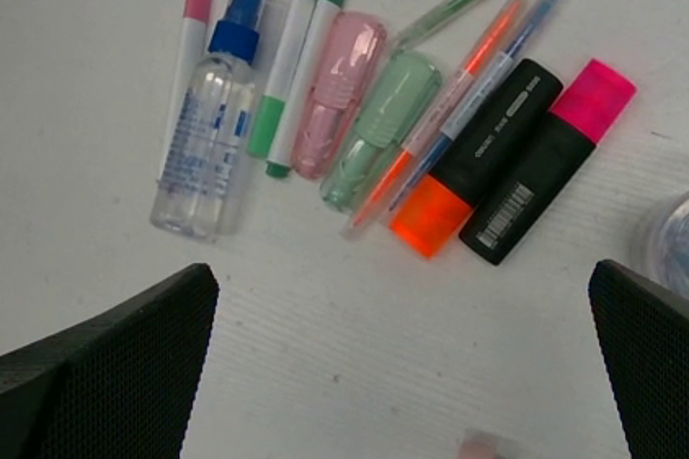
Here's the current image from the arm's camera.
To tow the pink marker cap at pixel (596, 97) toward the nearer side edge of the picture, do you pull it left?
no
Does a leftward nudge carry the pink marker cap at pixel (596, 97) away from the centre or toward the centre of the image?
toward the centre
